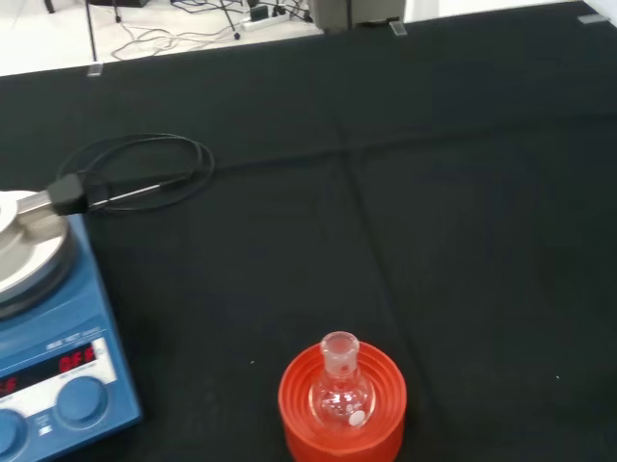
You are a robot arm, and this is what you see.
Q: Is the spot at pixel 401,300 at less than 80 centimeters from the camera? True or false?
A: True
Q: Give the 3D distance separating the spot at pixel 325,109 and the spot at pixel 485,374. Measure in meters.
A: About 0.452 meters, straight-line.
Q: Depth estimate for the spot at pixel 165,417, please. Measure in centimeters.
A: 48.9 centimeters or so.
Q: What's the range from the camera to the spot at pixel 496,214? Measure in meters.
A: It's about 0.643 meters away.
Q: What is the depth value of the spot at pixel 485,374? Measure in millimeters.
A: Depth: 499 millimeters.
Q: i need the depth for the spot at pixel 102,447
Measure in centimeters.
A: I'd estimate 47.4 centimeters.
